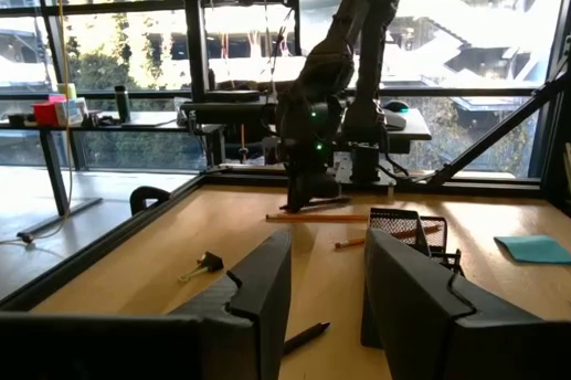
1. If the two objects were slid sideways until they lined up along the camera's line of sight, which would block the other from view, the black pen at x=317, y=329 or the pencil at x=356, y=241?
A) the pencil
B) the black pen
B) the black pen
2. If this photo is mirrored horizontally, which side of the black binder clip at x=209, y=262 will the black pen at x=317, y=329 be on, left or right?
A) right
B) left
B) left
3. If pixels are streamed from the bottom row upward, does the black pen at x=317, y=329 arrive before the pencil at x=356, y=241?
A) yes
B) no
A) yes
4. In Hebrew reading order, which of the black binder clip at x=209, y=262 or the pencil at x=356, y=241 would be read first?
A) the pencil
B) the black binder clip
A) the pencil
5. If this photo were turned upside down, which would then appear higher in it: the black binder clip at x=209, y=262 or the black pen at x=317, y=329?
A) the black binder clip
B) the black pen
B) the black pen
